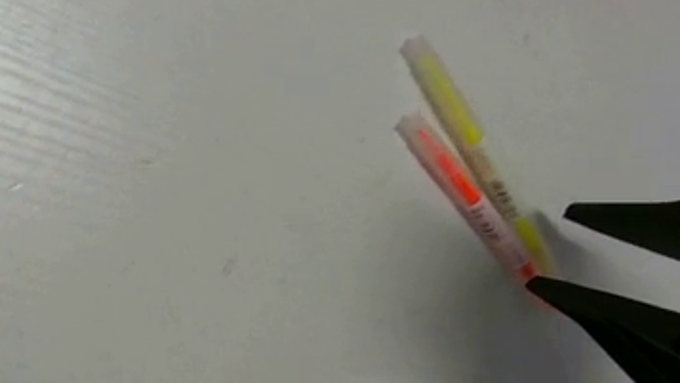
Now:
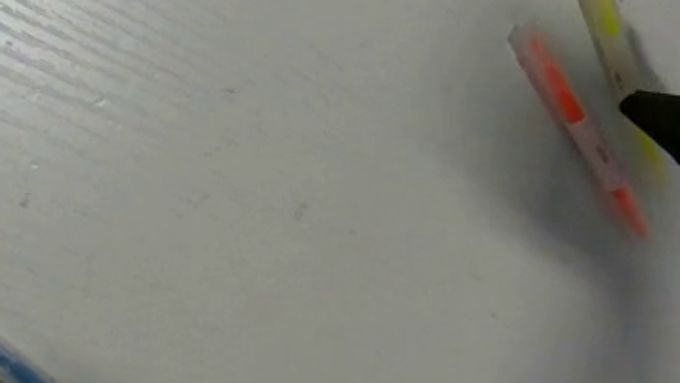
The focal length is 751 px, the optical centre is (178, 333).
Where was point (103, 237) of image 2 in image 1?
[31, 313]
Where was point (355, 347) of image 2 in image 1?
out of view
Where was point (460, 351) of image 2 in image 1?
out of view
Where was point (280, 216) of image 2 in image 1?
[208, 274]
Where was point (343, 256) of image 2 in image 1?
[277, 305]
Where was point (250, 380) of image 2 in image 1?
out of view
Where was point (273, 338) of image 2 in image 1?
out of view
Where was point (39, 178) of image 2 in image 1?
out of view
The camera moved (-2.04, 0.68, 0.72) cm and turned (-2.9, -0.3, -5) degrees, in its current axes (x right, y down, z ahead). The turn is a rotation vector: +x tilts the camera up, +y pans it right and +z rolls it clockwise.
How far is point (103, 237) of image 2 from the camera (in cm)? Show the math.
In image 1: (31, 313)
Lens distortion: small
Without the rotation = (31, 313) rotated by (2.9, 0.3, 5) degrees = (39, 262)
Shift in x = 39 - 103 = -64 px
Pixels from centre = 39 - 178 = -139 px
Depth = (focal length × move right - pixels from centre × move ahead) / shift = (751 × (-2.04) - (-139) × 0.72) / (-64) = (-1532.04 - (-100.08)) / (-64) = -1431.96 / (-64) = 22.4 cm
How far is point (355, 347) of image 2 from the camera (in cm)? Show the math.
In image 1: out of view, so can't triangulate
Depth ≈ 28.8 cm
